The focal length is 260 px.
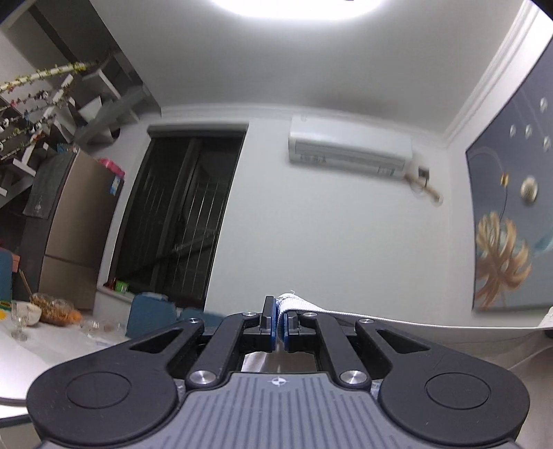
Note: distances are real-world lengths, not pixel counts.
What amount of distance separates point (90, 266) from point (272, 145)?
1.646m

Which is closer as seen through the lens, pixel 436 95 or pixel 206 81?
pixel 436 95

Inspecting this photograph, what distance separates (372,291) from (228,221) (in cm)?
100.9

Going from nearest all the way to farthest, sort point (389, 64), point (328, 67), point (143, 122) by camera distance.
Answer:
1. point (389, 64)
2. point (328, 67)
3. point (143, 122)

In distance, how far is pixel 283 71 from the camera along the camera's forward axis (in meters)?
1.415

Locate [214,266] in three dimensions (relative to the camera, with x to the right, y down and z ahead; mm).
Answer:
(-411, 167, 1606)

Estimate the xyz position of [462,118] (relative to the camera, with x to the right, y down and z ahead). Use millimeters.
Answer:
(1301, -861, 1327)

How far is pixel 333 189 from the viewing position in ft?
5.373

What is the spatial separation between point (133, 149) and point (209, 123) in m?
0.750

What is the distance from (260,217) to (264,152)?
1.589 ft

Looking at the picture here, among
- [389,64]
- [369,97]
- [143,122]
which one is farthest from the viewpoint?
[143,122]

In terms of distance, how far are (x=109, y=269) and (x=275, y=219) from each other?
1.392m

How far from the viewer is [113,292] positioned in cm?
160.3

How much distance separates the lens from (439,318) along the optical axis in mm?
1362

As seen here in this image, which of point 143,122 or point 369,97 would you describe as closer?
point 369,97

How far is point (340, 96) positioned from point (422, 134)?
2.378ft

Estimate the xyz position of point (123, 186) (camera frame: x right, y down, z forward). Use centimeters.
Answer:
(-128.9, -44.8, 183.4)

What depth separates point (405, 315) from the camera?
1399mm

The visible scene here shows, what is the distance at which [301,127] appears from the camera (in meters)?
1.538

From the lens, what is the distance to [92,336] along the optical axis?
72.4 cm

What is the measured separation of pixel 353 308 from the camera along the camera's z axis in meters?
1.449

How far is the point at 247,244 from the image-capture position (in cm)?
161.3

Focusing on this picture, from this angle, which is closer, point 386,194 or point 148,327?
point 148,327
